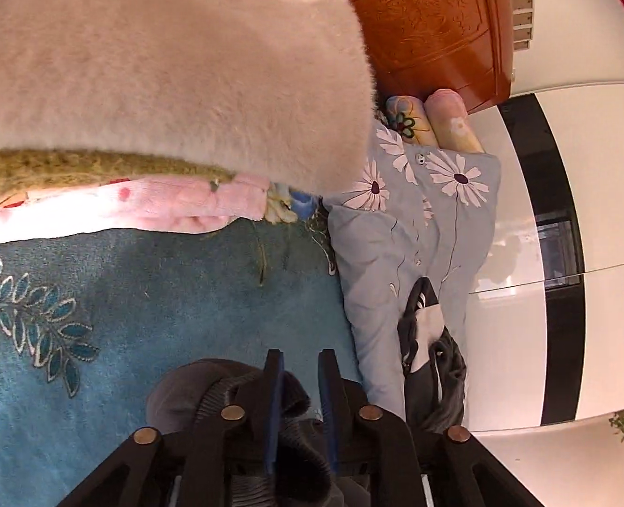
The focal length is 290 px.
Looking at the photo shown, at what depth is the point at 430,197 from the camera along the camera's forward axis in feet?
2.429

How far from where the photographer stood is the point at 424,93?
890 millimetres

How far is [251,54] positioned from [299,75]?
31 mm

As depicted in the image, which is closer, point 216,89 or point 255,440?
point 255,440

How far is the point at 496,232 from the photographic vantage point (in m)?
1.399

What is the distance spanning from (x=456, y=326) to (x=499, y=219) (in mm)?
760

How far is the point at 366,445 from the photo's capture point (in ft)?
0.216

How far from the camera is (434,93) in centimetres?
84.0

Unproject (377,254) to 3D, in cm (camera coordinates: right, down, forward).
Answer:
(10.4, 0.0, 45.2)

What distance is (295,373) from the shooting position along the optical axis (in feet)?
1.114

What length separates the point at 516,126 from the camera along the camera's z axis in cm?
127.1

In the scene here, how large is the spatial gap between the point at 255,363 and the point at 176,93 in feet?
0.908

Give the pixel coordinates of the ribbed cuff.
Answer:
[293,481]

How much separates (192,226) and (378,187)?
346mm

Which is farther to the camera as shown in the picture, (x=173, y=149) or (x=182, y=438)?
(x=173, y=149)

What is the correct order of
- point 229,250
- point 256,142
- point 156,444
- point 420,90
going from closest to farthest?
point 156,444 → point 256,142 → point 229,250 → point 420,90

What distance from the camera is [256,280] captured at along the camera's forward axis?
12.74 inches

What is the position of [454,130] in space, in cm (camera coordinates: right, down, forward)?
(47.9, -42.3, 82.2)
